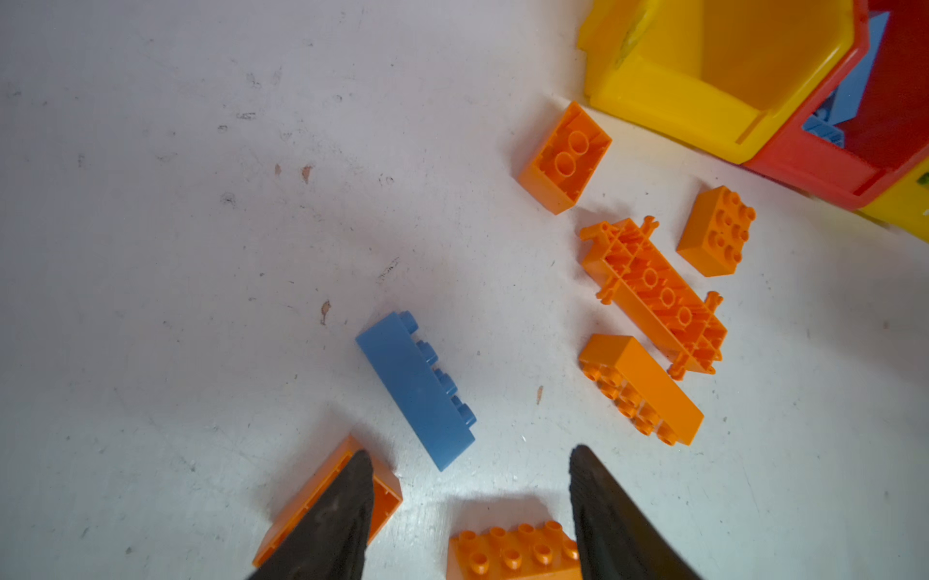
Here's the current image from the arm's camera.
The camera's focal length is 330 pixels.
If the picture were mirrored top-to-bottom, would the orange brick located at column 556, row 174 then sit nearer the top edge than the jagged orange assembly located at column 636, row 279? No.
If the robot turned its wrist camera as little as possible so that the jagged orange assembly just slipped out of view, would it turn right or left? Left.
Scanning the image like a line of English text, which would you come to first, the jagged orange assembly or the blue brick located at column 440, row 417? The blue brick.
